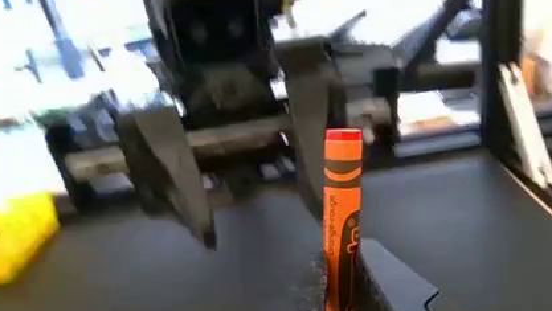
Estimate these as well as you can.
ok so point (x=502, y=293) and point (x=52, y=65), which one is further away from the camera in this shot
Options: point (x=502, y=293) | point (x=52, y=65)
Answer: point (x=52, y=65)
Point (x=457, y=147) — depth?
Options: 37.0 cm | 58.0 cm | 23.6 cm | 91.0 cm
Answer: 58.0 cm
How far away does point (x=164, y=242) sit from the point where this was shot?
Options: 220.0 cm | 107.1 cm | 452.0 cm | 52.1 cm
Answer: 52.1 cm
